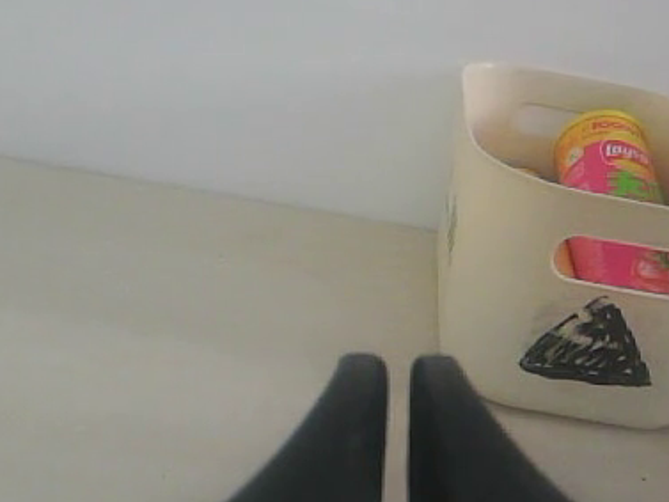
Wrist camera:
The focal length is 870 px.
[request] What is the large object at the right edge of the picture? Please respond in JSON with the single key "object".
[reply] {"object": "cream-coloured storage bin"}
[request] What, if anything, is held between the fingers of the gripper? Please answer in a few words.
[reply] Nothing; the gripper is empty.
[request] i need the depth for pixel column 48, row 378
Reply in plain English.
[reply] Pixel column 48, row 378 lies at roughly 45.7 cm from the camera.
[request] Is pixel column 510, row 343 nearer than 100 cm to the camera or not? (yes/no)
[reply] yes
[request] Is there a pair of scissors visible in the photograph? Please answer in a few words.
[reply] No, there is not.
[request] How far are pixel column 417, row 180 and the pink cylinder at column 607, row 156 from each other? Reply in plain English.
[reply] Measured in 3D, the distance from pixel column 417, row 180 to the pink cylinder at column 607, row 156 is 15.4 cm.
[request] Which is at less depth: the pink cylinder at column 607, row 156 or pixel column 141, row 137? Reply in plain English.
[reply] Of the pink cylinder at column 607, row 156 and pixel column 141, row 137, the camera is closer to the pink cylinder at column 607, row 156.
